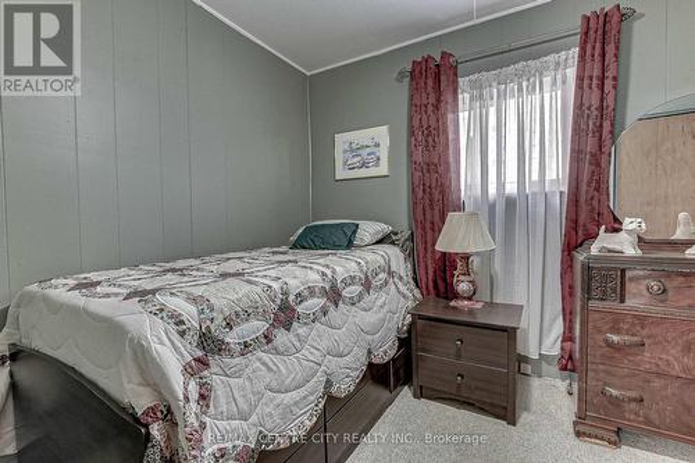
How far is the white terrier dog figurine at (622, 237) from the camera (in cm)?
152.4
